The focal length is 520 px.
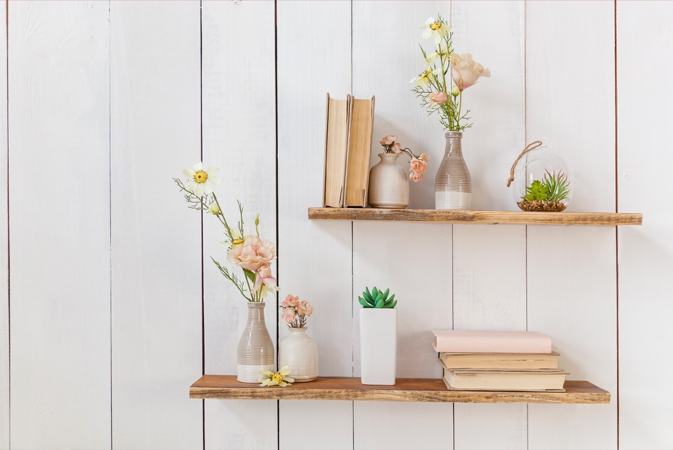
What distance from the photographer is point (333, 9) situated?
48.0 inches

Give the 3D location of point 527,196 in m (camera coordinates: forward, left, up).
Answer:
(1.12, -0.41, 0.06)

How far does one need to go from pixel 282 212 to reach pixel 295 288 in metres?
0.18

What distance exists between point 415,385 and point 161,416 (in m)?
0.59

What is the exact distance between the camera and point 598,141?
1.21 metres

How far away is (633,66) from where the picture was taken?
1.21m

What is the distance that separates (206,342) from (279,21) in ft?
2.53

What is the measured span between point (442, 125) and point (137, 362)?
0.90 meters

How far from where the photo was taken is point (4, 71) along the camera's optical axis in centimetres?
123

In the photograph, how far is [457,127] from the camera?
115 cm

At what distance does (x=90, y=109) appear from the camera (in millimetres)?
1225

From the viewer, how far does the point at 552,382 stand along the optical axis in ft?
3.53

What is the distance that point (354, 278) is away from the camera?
120 cm

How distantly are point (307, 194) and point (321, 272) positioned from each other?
185mm

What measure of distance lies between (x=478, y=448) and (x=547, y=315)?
1.13 ft

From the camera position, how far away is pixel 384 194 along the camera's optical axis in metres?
1.11

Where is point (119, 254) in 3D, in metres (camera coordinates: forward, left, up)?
(1.21, 0.51, -0.07)

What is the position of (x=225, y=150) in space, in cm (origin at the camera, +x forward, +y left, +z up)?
(121, 26, 18)
